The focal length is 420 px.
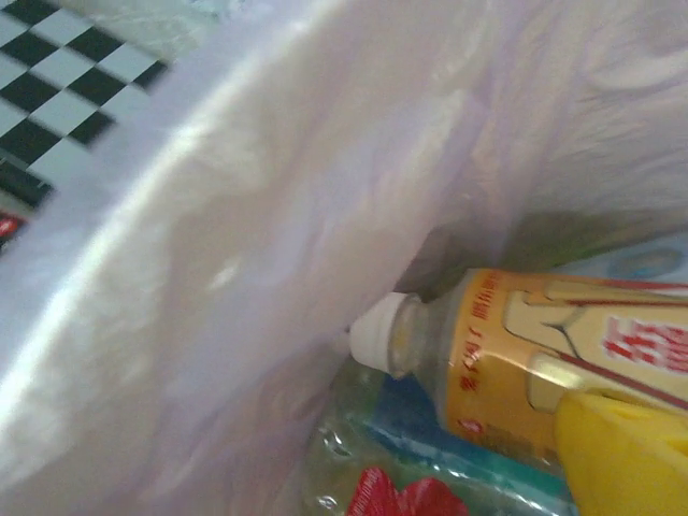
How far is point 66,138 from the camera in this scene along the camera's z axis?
35.6 centimetres

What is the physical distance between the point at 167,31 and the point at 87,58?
0.121m

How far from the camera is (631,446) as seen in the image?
0.229 ft

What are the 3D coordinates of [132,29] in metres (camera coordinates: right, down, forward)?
(-0.244, -0.263, 0.478)

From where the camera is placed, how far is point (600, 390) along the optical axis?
9.1 centimetres

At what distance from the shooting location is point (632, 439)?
0.229ft

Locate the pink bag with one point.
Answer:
[270,270]

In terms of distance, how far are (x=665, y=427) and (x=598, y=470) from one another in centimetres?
1.5

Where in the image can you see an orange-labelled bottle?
(516, 333)

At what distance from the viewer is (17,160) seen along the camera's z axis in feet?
1.117

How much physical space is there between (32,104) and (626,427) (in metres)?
0.467

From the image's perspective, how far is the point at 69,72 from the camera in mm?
387

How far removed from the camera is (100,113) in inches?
14.63

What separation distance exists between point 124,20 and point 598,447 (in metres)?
0.593

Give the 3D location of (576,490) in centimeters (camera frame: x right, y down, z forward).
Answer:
(4.8, 4.9, 8.7)

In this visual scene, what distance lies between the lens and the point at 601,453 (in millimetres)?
78

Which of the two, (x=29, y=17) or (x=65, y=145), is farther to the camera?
(x=29, y=17)
